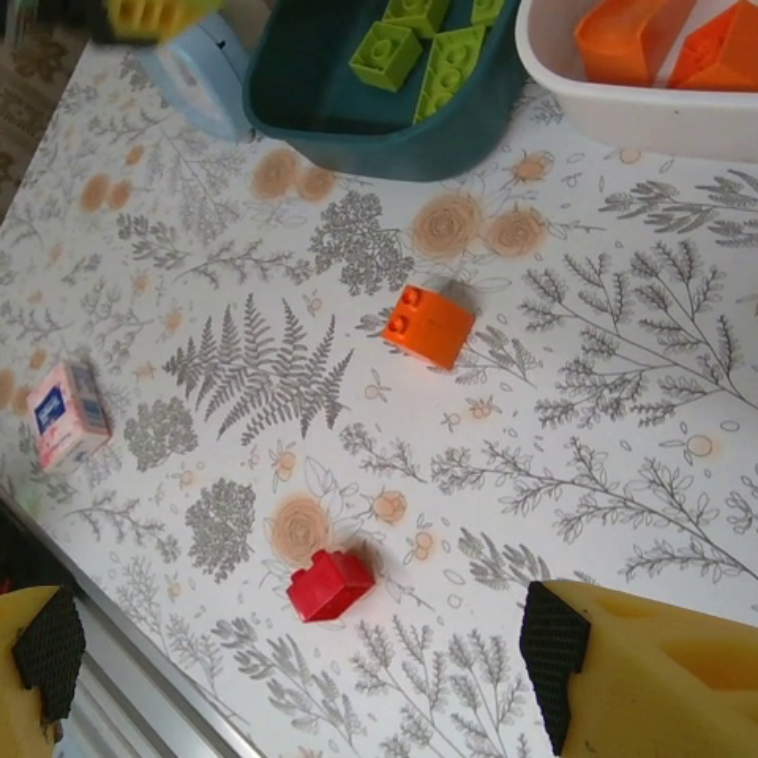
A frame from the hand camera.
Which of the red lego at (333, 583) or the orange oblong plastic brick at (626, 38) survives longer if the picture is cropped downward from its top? the red lego
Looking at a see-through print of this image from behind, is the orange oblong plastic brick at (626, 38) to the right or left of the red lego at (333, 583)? left
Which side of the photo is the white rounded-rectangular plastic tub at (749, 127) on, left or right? right
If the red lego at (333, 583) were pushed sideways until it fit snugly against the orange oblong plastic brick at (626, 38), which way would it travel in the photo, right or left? right
